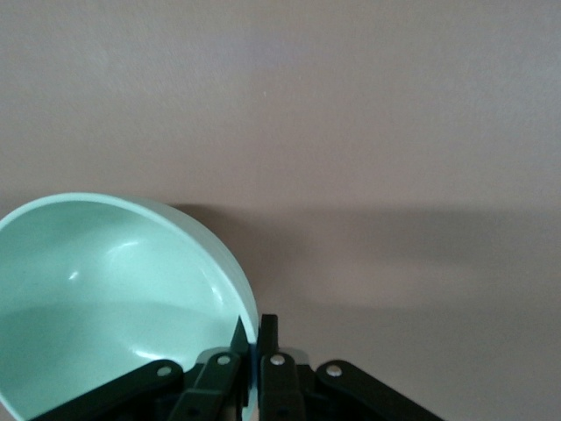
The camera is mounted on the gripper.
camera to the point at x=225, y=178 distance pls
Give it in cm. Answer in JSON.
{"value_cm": 18.9}
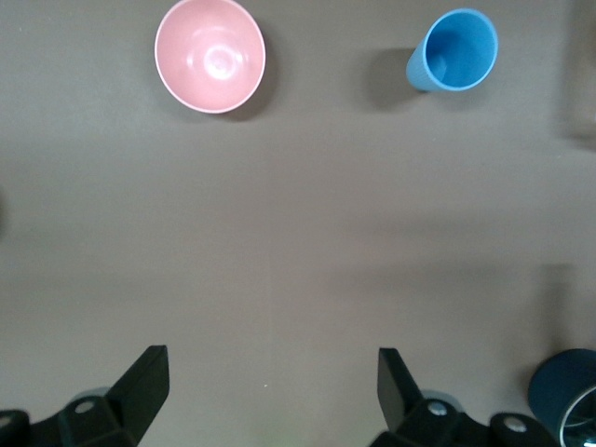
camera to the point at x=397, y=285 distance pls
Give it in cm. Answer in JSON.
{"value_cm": 56.6}
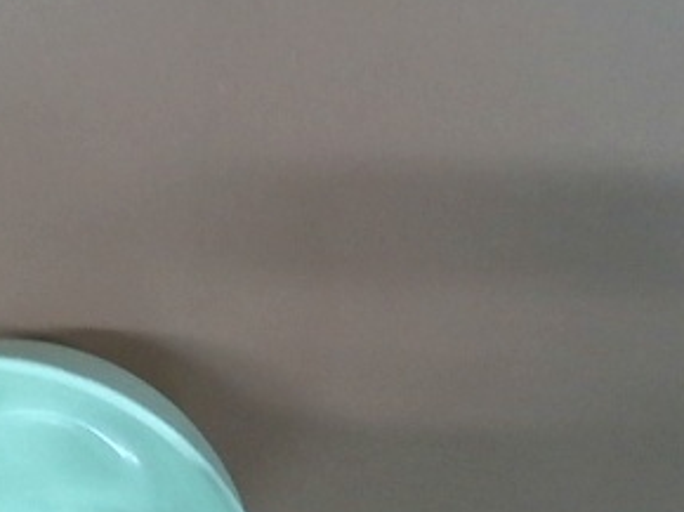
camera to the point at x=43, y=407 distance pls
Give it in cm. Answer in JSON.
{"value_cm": 24.9}
